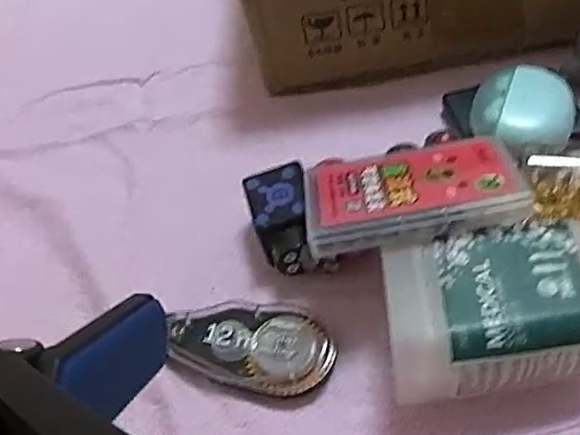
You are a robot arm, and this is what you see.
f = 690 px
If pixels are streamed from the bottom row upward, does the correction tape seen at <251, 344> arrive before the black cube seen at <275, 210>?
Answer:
Yes.
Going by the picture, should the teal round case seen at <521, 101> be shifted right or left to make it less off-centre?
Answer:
Left.
